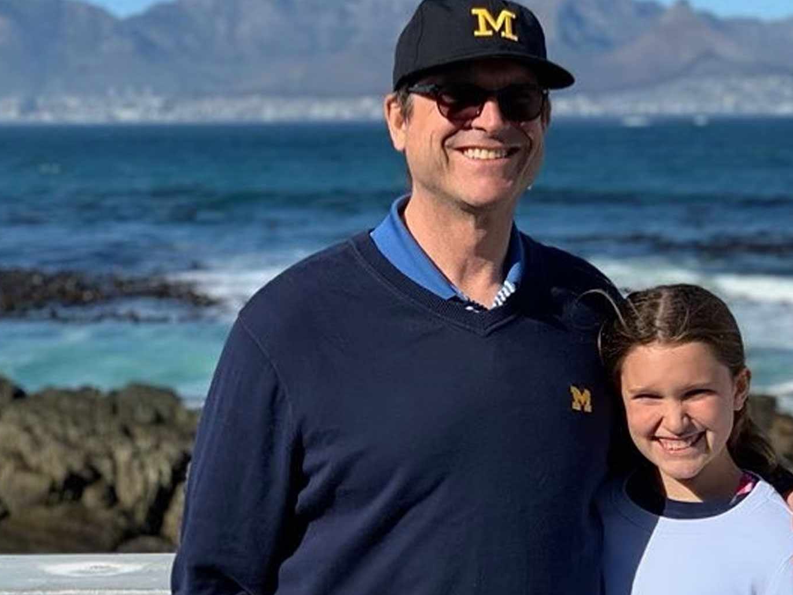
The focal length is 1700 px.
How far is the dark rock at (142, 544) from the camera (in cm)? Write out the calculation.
Opposite edges: (117, 547), (174, 547)
True size ≈ 35.9 cm
Size in pixels = 174 − 117 = 57 px
Distance = focal length × true size ÷ size in pixels = 1700 × 35.9 ÷ 57 = 1070.7 cm
